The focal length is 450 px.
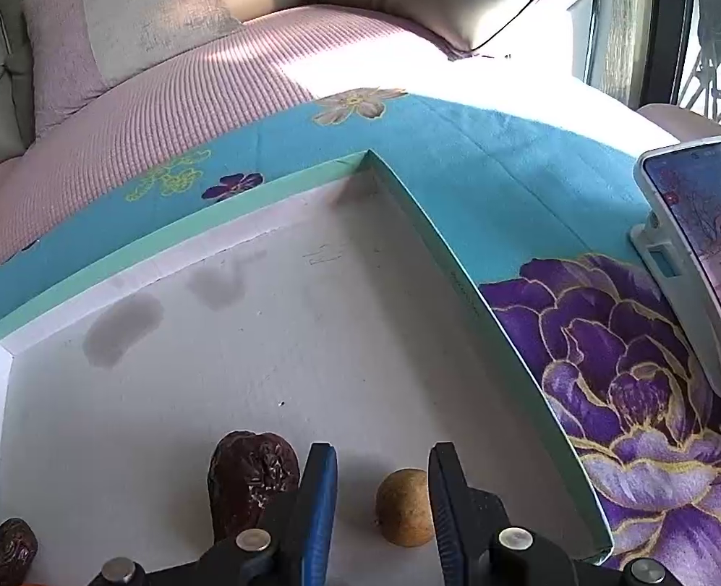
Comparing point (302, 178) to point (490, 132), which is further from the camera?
point (490, 132)

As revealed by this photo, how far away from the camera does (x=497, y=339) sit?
160 mm

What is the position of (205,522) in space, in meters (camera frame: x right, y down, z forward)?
(-0.065, 0.092, 0.155)

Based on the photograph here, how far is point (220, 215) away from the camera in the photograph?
0.246 meters

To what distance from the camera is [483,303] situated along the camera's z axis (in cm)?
16.5

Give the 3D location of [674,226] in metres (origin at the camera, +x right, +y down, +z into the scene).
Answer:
(0.131, -0.032, 0.152)

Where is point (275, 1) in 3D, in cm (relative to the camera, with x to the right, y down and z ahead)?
(-17.5, -59.8, 74.9)

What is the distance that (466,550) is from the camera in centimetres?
6.9

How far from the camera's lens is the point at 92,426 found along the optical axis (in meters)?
0.196

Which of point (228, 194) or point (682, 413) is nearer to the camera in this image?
point (682, 413)

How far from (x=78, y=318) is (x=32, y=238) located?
0.229 m

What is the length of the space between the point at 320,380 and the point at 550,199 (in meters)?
0.163

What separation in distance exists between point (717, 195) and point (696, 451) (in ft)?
0.374

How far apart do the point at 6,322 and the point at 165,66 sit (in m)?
0.511

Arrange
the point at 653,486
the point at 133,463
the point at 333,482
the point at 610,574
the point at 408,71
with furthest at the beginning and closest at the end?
the point at 408,71 > the point at 133,463 > the point at 653,486 > the point at 333,482 > the point at 610,574

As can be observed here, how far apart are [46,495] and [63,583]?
51 millimetres

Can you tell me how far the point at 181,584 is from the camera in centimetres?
6.6

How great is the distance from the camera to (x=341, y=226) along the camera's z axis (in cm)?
25.1

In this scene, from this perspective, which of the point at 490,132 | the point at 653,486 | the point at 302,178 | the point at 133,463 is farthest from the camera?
the point at 490,132

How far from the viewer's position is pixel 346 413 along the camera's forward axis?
0.580 ft

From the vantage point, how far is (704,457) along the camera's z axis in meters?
0.128

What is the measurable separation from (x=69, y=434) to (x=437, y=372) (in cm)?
19.7

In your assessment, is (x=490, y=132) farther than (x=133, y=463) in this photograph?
Yes
